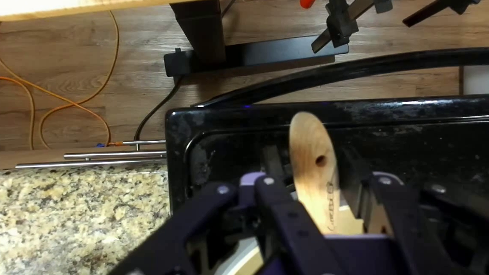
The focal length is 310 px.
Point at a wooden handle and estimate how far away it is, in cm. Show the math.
Location: (313, 158)
Opposite edges: (295, 186), (337, 169)
Apparent span = √((337 − 295)² + (186 − 169)²) = 45 px
Actual span ≈ 2.3 cm
Depth = focal length × actual span / apparent span = 310 × 2.3 / 45 = 15.8 cm
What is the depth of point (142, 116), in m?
1.175
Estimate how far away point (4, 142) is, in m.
1.145
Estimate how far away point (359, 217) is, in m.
0.143
